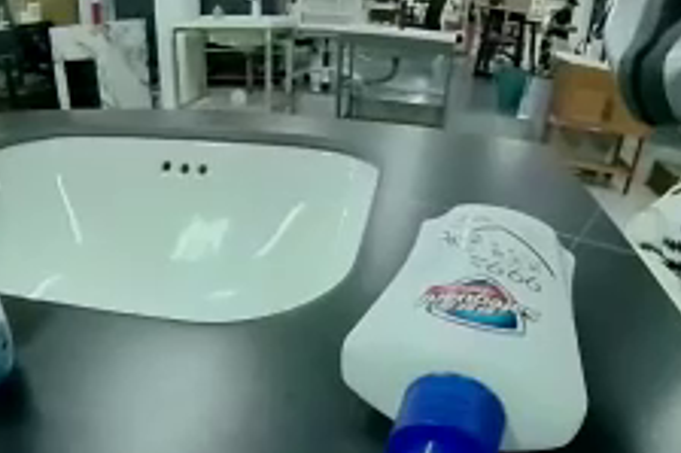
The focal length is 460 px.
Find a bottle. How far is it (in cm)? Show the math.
Location: (463, 351)
Endpoints: (370, 404), (586, 411)
Span in the image = √((586 − 370)² + (411 − 404)²) = 216 px
Actual span ≈ 6.8 cm
Depth = focal length × actual span / span in the image = 460 × 6.8 / 216 = 14.5 cm
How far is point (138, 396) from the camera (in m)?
0.149
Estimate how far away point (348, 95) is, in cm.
300.1
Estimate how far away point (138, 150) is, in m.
0.443
